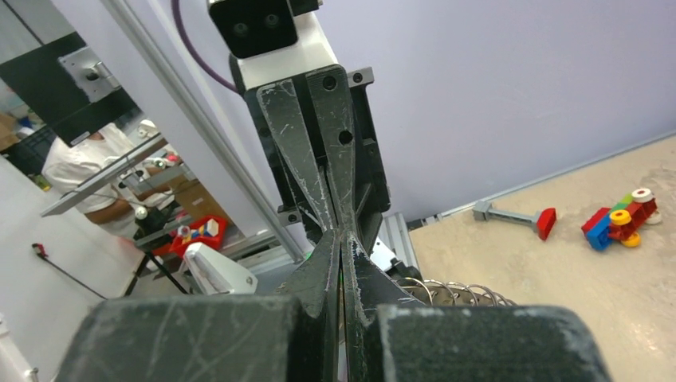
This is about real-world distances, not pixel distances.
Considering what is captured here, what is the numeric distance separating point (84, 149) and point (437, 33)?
1.366 metres

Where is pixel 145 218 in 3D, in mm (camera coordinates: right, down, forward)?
(-873, 99, 1509)

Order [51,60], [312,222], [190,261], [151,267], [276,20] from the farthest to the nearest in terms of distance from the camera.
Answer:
[151,267], [51,60], [190,261], [312,222], [276,20]

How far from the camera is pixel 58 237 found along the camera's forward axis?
7.999 ft

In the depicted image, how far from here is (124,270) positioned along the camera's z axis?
2.825 meters

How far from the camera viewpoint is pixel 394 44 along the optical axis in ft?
2.212

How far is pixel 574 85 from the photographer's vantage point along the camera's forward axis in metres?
0.725

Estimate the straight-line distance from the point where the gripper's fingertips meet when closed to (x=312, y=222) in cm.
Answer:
7.9

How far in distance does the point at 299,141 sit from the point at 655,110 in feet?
3.032

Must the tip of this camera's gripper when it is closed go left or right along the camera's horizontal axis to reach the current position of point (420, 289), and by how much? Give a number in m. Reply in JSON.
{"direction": "right", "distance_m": 0.130}

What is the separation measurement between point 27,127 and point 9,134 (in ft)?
0.529

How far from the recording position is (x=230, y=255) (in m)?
1.158

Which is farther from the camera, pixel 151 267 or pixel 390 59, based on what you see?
pixel 151 267

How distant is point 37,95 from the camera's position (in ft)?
2.779

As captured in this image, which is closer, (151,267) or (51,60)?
(51,60)

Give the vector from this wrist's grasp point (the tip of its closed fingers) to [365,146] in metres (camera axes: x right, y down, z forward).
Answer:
(0.015, -0.058, 0.071)

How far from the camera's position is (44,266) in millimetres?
2261

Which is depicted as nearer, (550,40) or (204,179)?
(550,40)

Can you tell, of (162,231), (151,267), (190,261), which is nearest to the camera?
(190,261)

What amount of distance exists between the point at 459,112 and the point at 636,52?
0.359 metres

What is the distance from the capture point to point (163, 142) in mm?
1070

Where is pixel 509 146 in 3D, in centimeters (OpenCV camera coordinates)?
(38.4, -11.4, 80.1)

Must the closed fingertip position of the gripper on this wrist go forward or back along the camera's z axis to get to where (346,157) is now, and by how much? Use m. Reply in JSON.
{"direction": "forward", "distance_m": 0.039}

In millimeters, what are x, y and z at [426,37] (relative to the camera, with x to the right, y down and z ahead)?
(160, -307, 668)

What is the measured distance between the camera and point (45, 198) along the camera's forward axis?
8.104ft

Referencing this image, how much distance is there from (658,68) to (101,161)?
1.742 m

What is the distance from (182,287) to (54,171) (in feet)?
3.456
